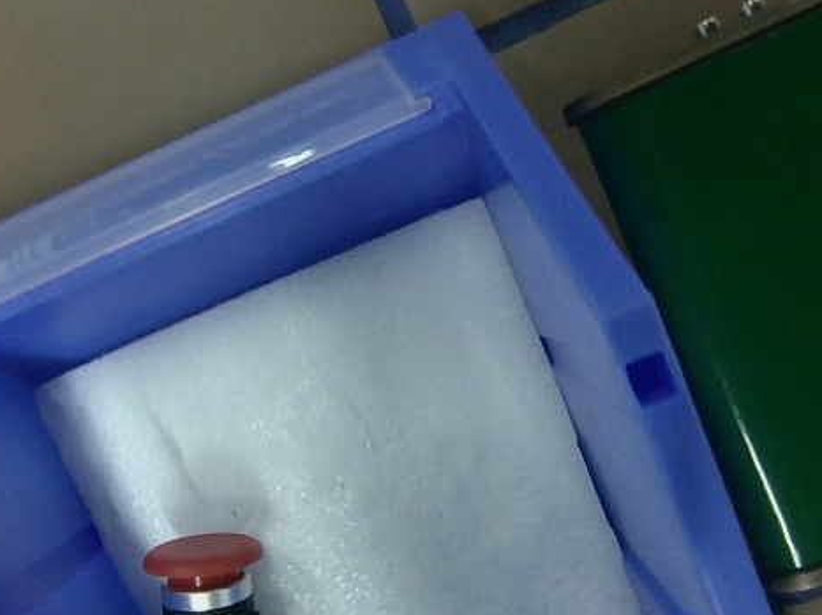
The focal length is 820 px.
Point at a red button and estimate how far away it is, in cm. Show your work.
Position in the image: (198, 563)
Edges: (145, 569), (261, 555)
Size in pixels = sqrt((261 - 145)**2 + (569 - 555)**2) = 117 px
True size ~ 3.5 cm
Distance from the camera = focal length * true size / size in pixels = 820 * 3.5 / 117 = 24.5 cm
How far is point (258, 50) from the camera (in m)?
0.294
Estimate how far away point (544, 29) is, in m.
0.291
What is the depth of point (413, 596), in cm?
28.6
